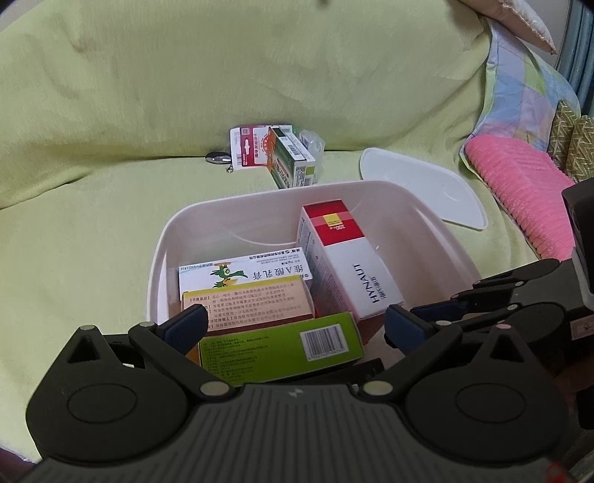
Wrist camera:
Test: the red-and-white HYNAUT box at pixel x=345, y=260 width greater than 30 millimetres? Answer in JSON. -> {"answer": true}
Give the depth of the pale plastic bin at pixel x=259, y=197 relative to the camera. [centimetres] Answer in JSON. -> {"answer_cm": 26.7}
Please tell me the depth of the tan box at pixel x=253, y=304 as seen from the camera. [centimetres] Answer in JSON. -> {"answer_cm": 21.5}
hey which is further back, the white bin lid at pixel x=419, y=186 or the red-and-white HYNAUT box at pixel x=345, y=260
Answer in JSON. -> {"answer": "white bin lid"}
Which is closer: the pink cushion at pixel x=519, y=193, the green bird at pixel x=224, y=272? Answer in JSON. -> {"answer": "green bird"}
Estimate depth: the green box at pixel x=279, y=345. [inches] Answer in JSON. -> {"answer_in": 7.5}
